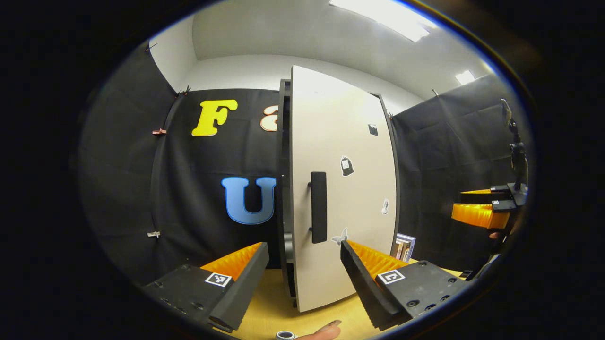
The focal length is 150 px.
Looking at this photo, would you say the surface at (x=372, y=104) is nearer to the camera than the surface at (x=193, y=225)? Yes
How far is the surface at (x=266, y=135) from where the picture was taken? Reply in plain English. The surface at (x=266, y=135) appears at a camera distance of 89.6 centimeters.
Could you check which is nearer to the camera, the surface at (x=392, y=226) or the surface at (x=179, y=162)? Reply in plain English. Between the surface at (x=179, y=162) and the surface at (x=392, y=226), the nearer to the camera turns out to be the surface at (x=392, y=226).
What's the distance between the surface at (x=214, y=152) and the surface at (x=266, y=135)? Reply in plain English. The distance of the surface at (x=214, y=152) from the surface at (x=266, y=135) is about 34.2 centimeters.
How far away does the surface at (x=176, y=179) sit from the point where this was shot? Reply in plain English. The surface at (x=176, y=179) appears at a camera distance of 68.1 centimeters.
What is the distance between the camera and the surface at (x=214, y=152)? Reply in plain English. The surface at (x=214, y=152) is at a depth of 78.0 centimeters.
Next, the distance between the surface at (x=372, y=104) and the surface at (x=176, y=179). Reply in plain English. Measured point to point, the surface at (x=372, y=104) and the surface at (x=176, y=179) are 107.3 centimeters apart.
